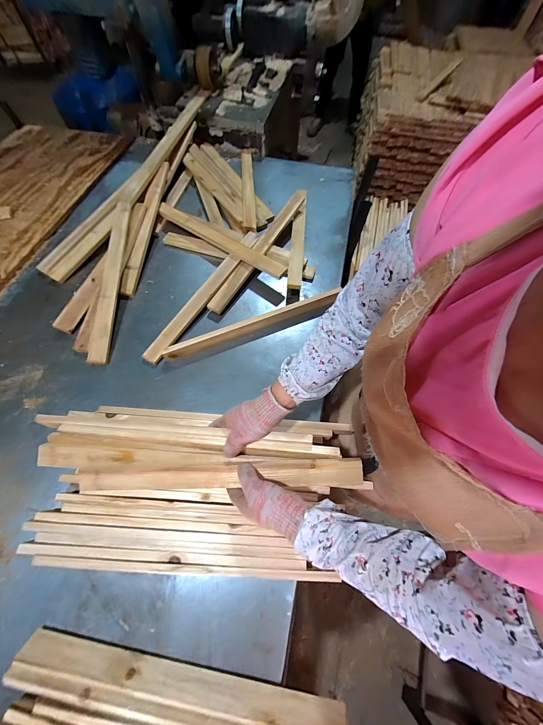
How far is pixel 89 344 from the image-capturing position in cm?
63.6

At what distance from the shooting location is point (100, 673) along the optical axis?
1.231ft

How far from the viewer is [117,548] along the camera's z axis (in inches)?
17.54

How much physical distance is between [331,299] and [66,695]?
33.60 inches

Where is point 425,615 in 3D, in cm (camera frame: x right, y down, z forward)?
(16.1, 26.5, 25.9)

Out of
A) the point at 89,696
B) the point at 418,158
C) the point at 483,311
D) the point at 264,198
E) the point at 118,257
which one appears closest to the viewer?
the point at 483,311

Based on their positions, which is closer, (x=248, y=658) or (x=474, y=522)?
(x=474, y=522)

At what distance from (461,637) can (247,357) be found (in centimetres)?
56.0

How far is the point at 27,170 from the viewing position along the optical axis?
0.991m

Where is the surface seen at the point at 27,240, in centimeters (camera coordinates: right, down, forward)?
(-72.5, -36.0, 80.0)

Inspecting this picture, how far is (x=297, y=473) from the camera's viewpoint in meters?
0.424

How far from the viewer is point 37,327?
2.221 feet

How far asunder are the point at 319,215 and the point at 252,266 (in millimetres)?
348

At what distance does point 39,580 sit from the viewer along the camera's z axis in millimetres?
447

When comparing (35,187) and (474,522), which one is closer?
(474,522)

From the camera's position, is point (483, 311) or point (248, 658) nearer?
point (483, 311)

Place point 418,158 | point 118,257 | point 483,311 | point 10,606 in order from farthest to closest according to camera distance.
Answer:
point 418,158
point 118,257
point 10,606
point 483,311

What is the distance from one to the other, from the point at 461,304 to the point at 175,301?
697 millimetres

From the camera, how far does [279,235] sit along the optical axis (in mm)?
802

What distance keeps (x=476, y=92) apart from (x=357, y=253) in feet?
3.593

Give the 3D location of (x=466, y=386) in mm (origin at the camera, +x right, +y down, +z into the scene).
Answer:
(133, 17, 172)

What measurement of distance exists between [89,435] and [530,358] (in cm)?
62.1

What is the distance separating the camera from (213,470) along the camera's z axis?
441mm
